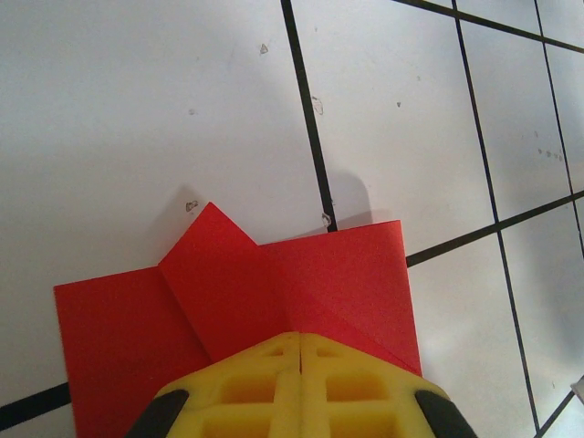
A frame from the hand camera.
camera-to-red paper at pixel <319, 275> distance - 101 mm
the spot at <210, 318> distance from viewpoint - 82 mm
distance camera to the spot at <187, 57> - 89 mm
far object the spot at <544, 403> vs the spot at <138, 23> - The spot at <544, 403>
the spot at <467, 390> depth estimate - 140 mm
